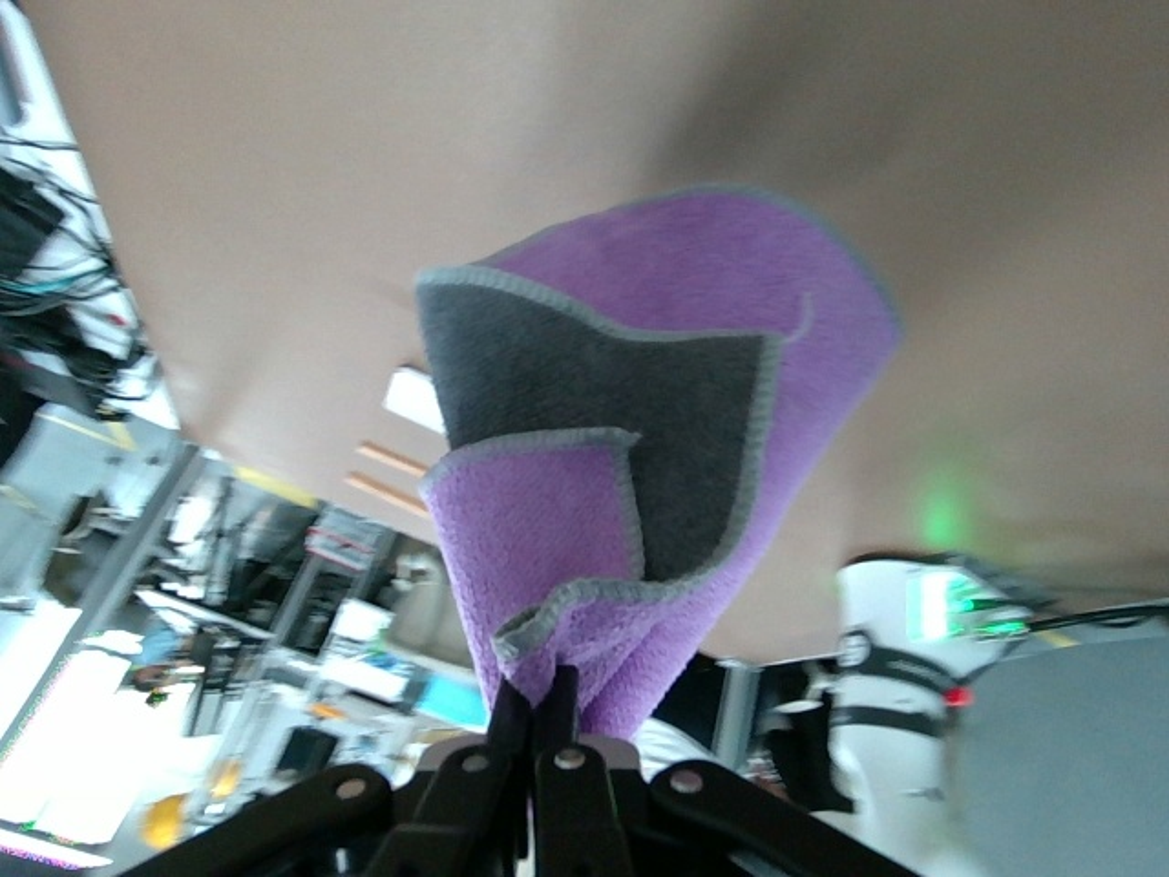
Estimate depth: the purple towel seen at (651, 366). Answer in centimeters. 18.4cm.
From this photo, how wide is the purple towel seen at (651, 366)? Answer in centimeters. 11.3cm.
